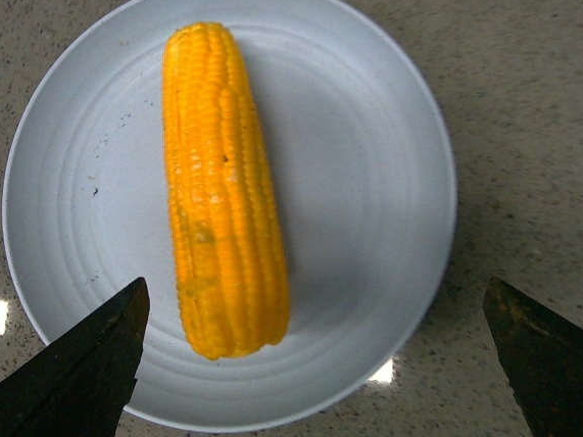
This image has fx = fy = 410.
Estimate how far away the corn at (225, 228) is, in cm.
18.4
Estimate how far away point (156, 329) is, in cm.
20.6
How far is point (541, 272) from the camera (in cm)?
20.1
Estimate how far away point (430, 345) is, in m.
0.201
